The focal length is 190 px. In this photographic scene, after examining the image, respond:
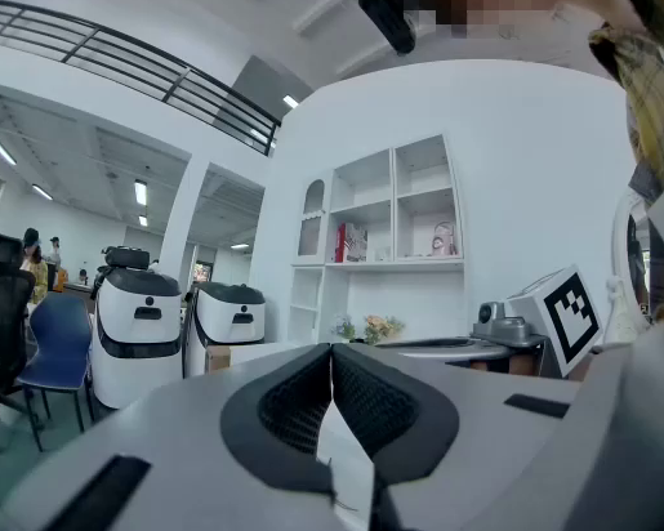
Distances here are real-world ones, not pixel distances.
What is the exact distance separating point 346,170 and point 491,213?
0.85 m

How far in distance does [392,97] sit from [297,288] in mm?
1668

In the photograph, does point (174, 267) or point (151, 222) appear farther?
point (151, 222)

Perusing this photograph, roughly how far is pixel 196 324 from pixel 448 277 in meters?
1.62

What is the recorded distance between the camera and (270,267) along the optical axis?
1883mm

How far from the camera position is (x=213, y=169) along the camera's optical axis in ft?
6.32

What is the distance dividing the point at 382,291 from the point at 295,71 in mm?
4186

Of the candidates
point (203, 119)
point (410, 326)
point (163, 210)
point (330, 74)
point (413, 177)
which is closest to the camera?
point (410, 326)

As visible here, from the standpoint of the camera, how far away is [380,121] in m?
1.25

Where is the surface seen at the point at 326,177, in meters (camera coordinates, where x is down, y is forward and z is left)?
(-0.568, 1.175, 0.032)

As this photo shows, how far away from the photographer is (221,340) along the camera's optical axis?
120.2 centimetres

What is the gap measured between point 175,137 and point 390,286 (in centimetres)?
243.7

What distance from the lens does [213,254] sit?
593.0cm

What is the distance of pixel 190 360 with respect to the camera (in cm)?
118.0

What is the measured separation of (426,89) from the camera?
1025 millimetres

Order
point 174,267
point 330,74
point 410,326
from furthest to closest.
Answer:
1. point 330,74
2. point 174,267
3. point 410,326

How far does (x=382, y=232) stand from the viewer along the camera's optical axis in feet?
3.74

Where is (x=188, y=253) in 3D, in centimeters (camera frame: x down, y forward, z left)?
(-32.9, 542.6, 461.0)

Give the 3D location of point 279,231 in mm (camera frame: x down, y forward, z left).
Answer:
(-339, 1884, 529)

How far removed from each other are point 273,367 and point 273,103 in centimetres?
430.9

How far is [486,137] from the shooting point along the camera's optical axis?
74.4 cm

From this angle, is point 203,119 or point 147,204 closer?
point 203,119
